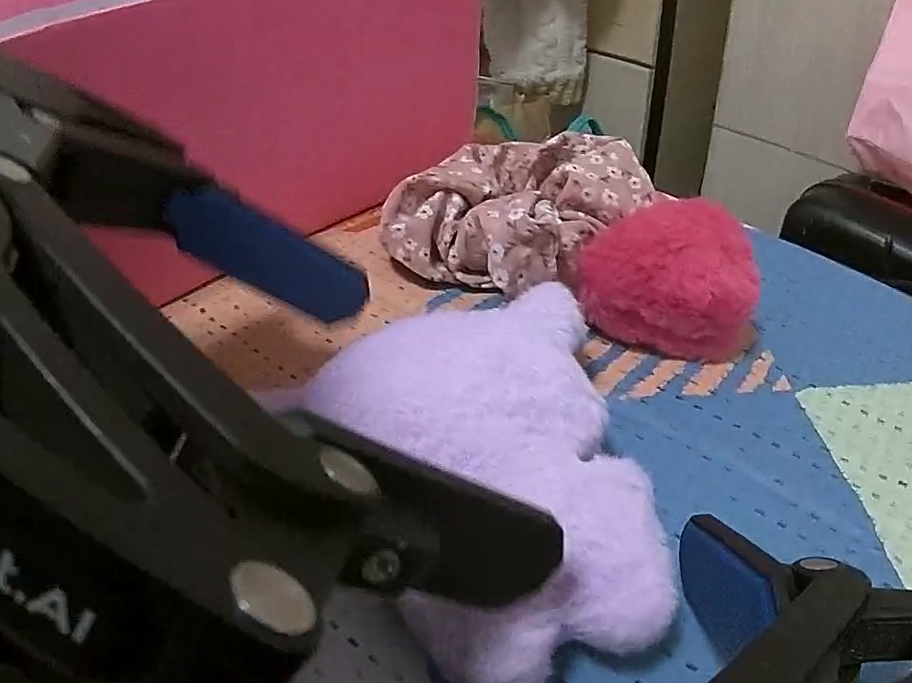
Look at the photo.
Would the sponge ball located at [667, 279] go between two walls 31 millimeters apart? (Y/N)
N

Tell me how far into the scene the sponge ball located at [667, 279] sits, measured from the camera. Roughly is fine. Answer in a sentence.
The estimated depth of the sponge ball located at [667, 279] from the camera is 210 millimeters.

